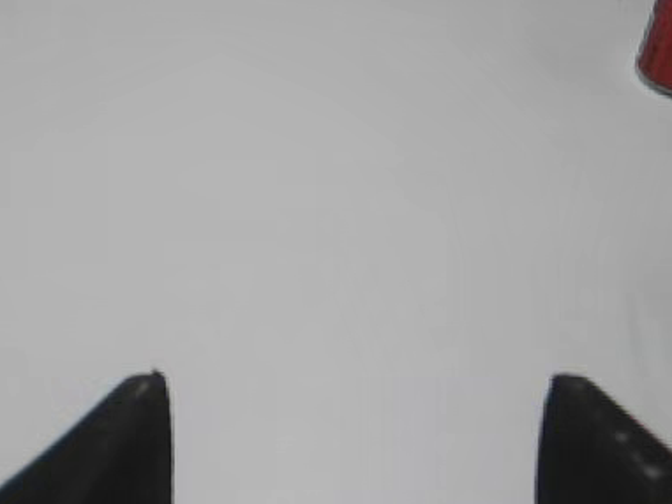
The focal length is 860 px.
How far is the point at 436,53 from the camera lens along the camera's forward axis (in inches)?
21.96

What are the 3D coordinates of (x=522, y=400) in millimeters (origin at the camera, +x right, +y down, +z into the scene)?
(85, 68, 397)

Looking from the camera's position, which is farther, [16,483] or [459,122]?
[459,122]

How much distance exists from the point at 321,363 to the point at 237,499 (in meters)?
0.07

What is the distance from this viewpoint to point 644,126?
0.52 metres

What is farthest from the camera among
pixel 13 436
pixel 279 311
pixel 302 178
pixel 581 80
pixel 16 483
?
pixel 581 80

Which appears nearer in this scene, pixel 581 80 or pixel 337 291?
pixel 337 291

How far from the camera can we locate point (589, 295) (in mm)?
435

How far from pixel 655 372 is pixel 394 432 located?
12.7 centimetres

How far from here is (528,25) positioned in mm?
578

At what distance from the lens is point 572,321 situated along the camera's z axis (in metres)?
0.42

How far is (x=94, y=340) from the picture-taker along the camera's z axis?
414 millimetres

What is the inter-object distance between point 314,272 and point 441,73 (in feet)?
0.59

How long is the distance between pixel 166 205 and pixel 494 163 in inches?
7.35

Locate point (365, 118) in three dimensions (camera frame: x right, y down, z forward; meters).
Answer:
(0.018, -0.080, 0.518)

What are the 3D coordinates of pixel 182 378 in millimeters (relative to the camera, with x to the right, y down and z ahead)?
(-71, 58, 402)

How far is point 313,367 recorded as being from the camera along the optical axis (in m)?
0.41

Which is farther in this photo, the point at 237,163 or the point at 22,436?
the point at 237,163

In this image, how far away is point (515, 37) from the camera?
0.57 m

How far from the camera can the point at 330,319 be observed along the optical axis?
0.42 m

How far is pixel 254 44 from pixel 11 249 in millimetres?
209

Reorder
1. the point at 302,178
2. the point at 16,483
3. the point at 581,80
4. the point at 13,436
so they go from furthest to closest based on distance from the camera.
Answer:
1. the point at 581,80
2. the point at 302,178
3. the point at 13,436
4. the point at 16,483

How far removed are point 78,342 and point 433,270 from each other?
0.18 m
